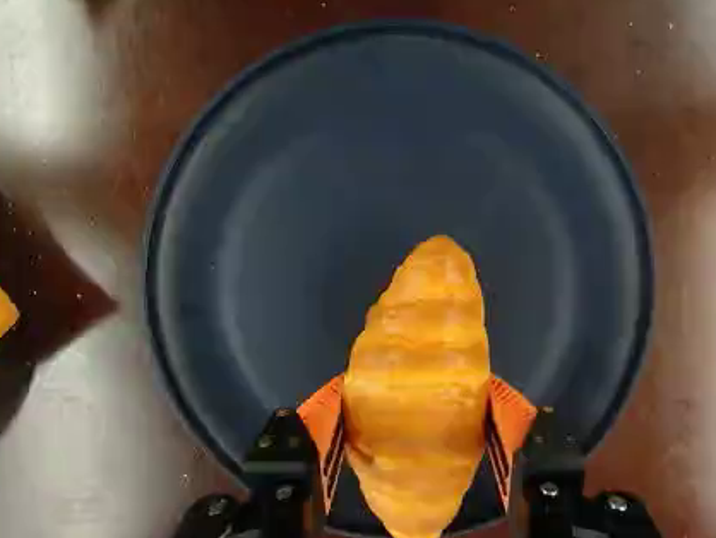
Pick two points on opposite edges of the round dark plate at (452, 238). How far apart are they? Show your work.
Real size ≈ 25.1 cm
Endpoints: (145, 263), (646, 223)
Size in pixels = √((646 - 145)² + (263 - 223)²) = 503 px
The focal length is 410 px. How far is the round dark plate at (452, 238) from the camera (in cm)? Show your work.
Distance = focal length × real size / size in pixels = 410 × 25.1 / 503 = 20.5 cm
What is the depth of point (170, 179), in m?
0.206
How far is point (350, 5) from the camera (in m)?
0.207
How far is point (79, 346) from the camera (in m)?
0.236
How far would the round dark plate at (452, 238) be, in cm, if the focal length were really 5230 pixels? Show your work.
Distance = focal length × real size / size in pixels = 5230 × 25.1 / 503 = 261.0 cm
